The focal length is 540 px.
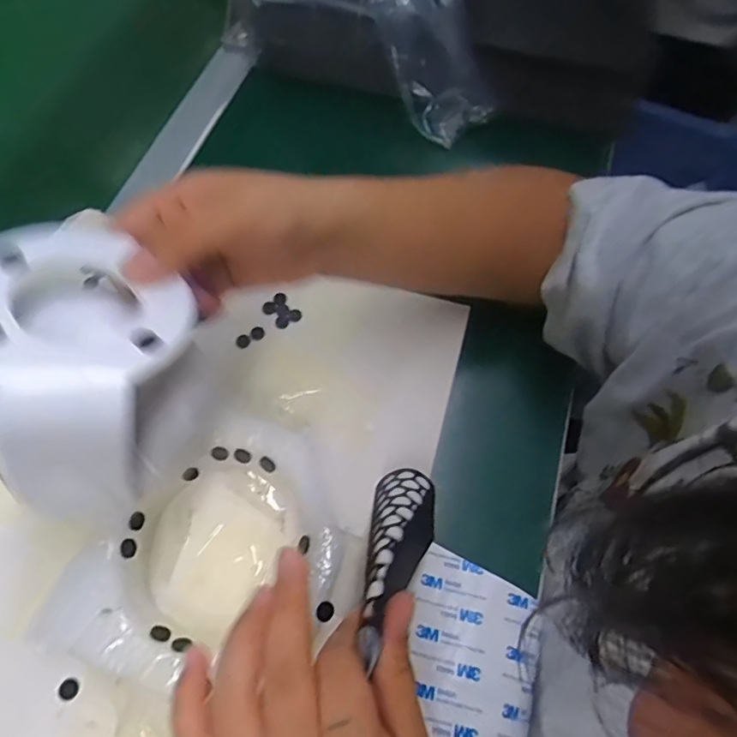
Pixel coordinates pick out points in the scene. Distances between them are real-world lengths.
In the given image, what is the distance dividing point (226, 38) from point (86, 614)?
1.732ft

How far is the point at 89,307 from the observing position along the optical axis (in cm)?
22.8

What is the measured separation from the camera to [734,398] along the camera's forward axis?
0.747 ft

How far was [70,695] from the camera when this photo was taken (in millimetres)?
291

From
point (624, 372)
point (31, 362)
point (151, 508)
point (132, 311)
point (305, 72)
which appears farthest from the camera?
point (305, 72)

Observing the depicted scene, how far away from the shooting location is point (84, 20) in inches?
43.73

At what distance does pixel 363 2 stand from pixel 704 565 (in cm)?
47.8

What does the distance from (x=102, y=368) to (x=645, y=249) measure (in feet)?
0.873

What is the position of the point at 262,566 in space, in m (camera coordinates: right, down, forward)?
(-0.063, 0.117, 0.320)

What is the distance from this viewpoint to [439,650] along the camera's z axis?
29.3cm

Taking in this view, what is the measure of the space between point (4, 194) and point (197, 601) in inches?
37.99

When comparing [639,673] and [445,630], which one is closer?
[639,673]

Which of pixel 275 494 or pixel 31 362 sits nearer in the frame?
pixel 31 362

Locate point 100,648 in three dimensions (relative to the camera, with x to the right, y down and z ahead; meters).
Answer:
(-0.135, 0.141, 0.272)

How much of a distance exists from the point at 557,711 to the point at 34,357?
0.990 feet

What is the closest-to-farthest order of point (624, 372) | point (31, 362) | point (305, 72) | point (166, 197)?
point (31, 362), point (166, 197), point (624, 372), point (305, 72)

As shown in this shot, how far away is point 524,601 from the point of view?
12.27 inches

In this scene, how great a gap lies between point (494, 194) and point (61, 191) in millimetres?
912

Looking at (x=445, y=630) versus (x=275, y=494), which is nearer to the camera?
(x=445, y=630)

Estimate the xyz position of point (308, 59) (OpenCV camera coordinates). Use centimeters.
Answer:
(-5.5, -28.1, 49.0)

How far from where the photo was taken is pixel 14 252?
0.221 m

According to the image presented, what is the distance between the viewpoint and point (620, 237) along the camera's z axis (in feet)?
0.962

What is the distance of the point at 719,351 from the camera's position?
9.10 inches
